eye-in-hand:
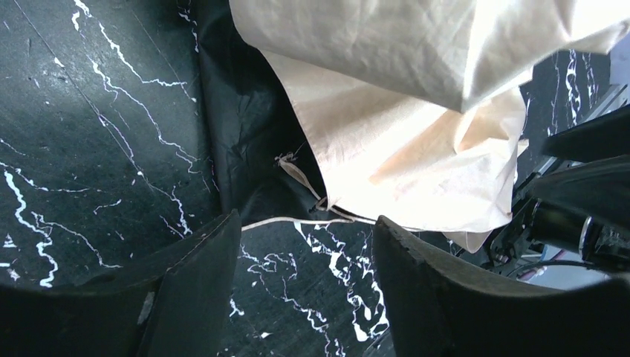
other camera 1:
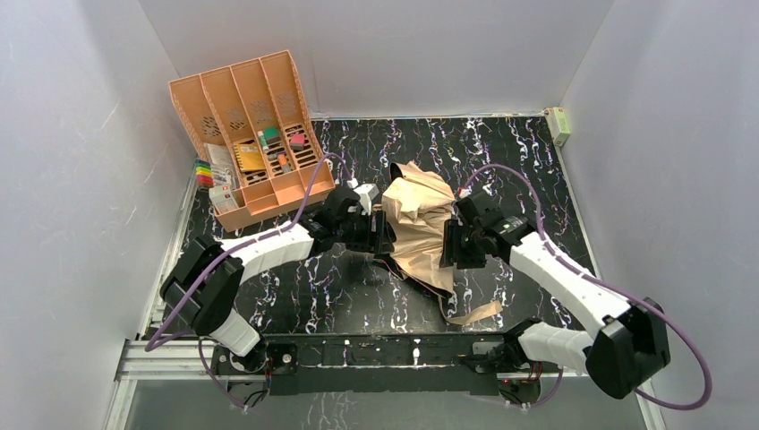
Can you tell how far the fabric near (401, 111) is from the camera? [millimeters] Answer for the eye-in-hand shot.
about 160 mm
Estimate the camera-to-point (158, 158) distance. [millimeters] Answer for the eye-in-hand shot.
about 169 mm
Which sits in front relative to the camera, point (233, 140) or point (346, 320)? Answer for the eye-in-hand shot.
point (233, 140)
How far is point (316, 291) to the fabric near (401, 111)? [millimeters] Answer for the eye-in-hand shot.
about 152 mm
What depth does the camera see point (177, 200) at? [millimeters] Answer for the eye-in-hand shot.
about 178 mm
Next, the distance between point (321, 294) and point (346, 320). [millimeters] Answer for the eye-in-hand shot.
about 42 mm
